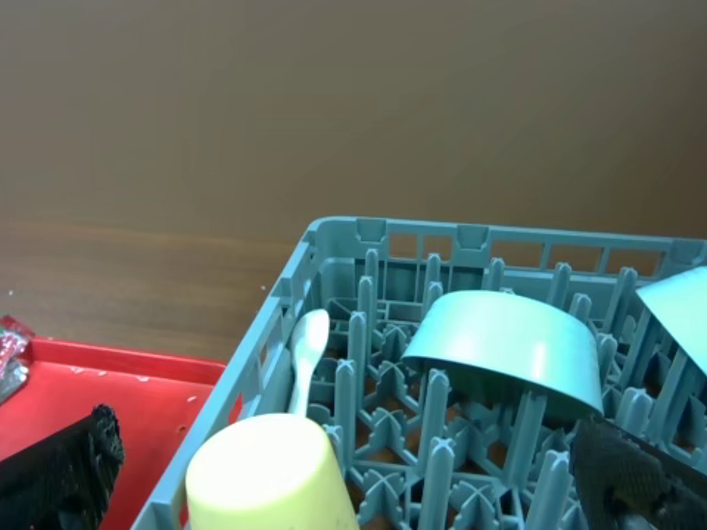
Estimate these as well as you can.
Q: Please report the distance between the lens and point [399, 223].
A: roughly 0.449 metres
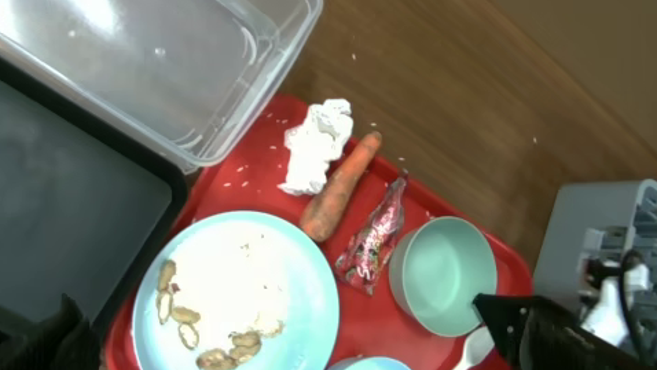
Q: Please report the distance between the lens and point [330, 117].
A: roughly 0.422 metres
